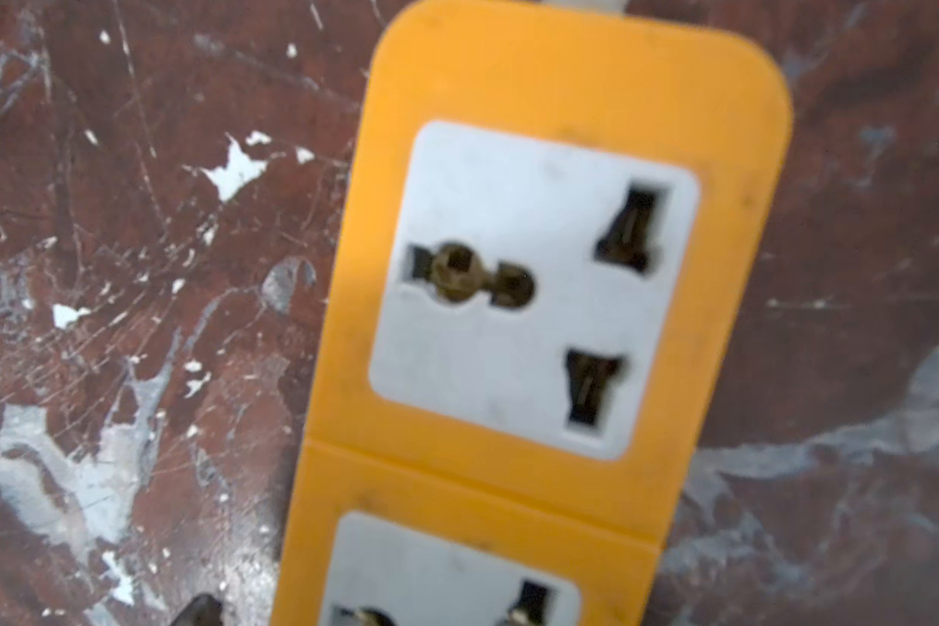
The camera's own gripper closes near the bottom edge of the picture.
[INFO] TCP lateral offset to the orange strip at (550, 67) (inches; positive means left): -0.7
